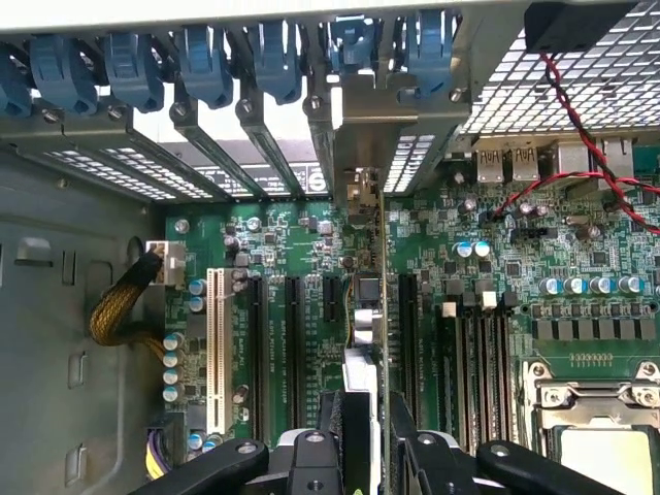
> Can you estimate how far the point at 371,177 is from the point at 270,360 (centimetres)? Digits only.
11.7
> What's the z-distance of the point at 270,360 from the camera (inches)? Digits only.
8.8
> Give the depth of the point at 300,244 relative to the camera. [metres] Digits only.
0.228
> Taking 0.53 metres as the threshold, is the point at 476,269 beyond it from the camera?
nope
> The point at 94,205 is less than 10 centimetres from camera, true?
nope
